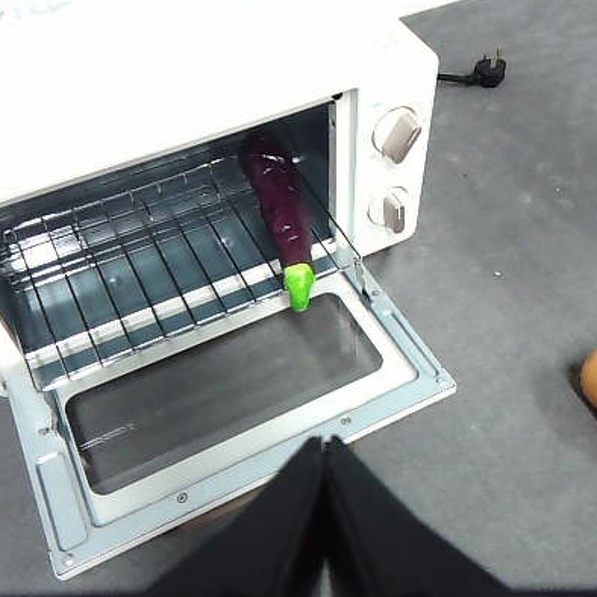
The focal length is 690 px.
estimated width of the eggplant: 0.030 m
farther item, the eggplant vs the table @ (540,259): the table
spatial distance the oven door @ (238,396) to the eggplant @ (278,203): 0.155 m
